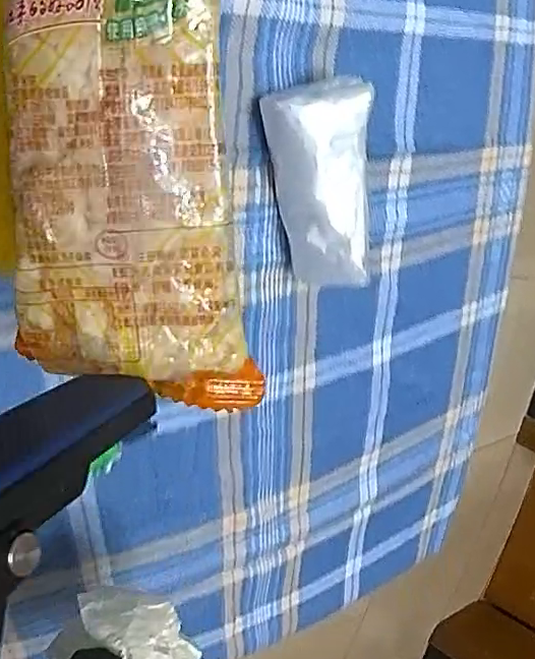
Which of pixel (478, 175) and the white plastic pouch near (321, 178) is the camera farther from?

pixel (478, 175)

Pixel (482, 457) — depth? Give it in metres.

1.683

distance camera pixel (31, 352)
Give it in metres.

0.122

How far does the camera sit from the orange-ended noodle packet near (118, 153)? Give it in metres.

0.104

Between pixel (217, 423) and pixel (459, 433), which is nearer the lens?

pixel (217, 423)

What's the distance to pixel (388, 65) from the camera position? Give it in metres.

0.232

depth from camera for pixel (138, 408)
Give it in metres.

0.113

